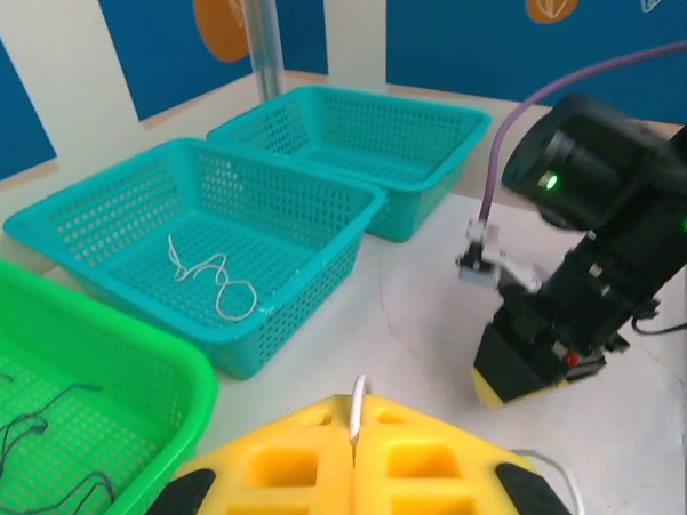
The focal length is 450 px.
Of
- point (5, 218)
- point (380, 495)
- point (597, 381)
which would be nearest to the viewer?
point (380, 495)

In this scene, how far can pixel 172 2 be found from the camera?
62.8cm

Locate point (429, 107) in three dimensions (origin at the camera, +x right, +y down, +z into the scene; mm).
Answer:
(132, -231, 687)

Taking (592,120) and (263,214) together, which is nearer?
(592,120)

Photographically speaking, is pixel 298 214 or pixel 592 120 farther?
pixel 298 214

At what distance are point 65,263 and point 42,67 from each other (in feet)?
0.86

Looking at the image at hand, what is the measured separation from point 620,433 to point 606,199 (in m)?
0.22

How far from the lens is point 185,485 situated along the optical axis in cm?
6.0

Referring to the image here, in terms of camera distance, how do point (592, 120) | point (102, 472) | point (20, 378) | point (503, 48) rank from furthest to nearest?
point (503, 48)
point (20, 378)
point (102, 472)
point (592, 120)

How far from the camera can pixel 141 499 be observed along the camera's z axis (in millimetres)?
255

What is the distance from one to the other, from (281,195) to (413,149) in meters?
0.27

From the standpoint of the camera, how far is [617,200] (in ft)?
0.84

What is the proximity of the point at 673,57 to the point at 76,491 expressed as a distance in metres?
0.74

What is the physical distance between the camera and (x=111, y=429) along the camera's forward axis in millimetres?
391

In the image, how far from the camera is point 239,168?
594 millimetres

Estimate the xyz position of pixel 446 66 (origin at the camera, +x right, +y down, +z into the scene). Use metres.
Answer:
(0.152, -0.282, 0.656)

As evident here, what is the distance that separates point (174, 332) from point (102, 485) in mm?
132

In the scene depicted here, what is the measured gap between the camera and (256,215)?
612 mm

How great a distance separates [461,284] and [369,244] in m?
0.13

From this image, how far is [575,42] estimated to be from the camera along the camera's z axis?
552 millimetres

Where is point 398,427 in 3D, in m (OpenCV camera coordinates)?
(0.009, 0.029, 0.076)

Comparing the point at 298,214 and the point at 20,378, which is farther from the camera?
the point at 298,214

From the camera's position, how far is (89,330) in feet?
1.25
